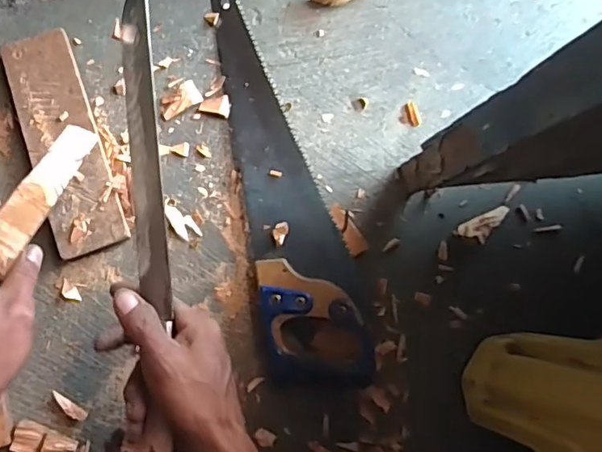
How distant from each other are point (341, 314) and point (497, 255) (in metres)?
0.209

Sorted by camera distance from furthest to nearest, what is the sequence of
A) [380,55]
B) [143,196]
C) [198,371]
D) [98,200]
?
[380,55], [98,200], [143,196], [198,371]

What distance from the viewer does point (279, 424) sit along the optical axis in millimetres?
616

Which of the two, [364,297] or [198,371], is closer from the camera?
[198,371]

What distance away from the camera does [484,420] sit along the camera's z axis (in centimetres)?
61.2

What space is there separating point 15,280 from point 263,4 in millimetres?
478

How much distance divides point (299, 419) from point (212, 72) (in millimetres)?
408

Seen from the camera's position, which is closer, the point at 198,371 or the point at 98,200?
the point at 198,371

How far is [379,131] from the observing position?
2.276 ft

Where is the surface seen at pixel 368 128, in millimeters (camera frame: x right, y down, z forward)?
(77, -123, 690)

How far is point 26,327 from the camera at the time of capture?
35.5cm

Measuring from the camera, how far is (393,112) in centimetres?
69.8

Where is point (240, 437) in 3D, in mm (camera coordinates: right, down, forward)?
(-46, 144, 395)

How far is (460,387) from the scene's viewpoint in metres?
0.658

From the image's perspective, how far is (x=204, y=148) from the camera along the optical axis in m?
0.639

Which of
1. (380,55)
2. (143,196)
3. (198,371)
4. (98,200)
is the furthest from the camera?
(380,55)

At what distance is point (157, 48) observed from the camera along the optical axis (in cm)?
64.4

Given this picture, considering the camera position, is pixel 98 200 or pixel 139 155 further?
pixel 98 200

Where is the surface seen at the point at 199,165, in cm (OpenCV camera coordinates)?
(-12.3, -7.3, 63.5)

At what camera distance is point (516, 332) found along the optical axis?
2.195 feet

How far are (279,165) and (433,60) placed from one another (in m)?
0.251

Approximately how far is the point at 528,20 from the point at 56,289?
27.07 inches

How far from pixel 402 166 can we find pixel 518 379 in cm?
24.4
